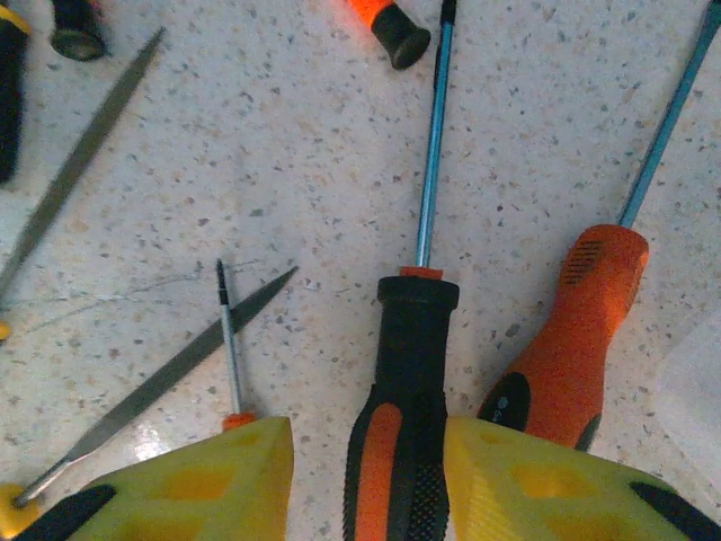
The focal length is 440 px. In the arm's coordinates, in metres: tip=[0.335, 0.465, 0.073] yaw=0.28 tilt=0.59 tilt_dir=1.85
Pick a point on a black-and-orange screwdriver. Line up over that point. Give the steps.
Black-and-orange screwdriver: at (408, 361)
Where the gripper would land: (367, 413)
Error right in the image ≈ 0.011 m
Error up in the image ≈ 0.014 m
Image right, in the arm's axes = (cos(yaw), sin(yaw)) = (cos(0.28), sin(0.28)) = (0.961, 0.276)
Image up, in the arm's axes = (-sin(yaw), cos(yaw)) = (-0.276, 0.961)
Move = error right × image right + error up × image up = 0.011 × (0.961, 0.276) + 0.014 × (-0.276, 0.961) = (0.007, 0.016) m
Target = tip + move = (0.335, 0.465) + (0.007, 0.016) = (0.342, 0.481) m
Distance to move = √(0.007² + 0.016²) = 0.017 m
Lined up to begin with (within 0.02 m)? 0.017 < 0.02, so yes
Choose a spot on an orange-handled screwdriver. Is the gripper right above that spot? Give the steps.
Orange-handled screwdriver: at (569, 339)
Where the gripper would land: (367, 413)
Error right in the image ≈ 0.058 m
Error up in the image ≈ 0.020 m
Image right, in the arm's axes = (cos(yaw), sin(yaw)) = (cos(0.28), sin(0.28)) = (0.961, 0.276)
Image up, in the arm's axes = (-sin(yaw), cos(yaw)) = (-0.276, 0.961)
Move = error right × image right + error up × image up = 0.058 × (0.961, 0.276) + 0.020 × (-0.276, 0.961) = (0.050, 0.035) m
Target = tip + move = (0.335, 0.465) + (0.050, 0.035) = (0.385, 0.500) m
Distance to move = √(0.050² + 0.035²) = 0.061 m
Lined up (within 0.02 m)? 0.061 ≥ 0.02, so no
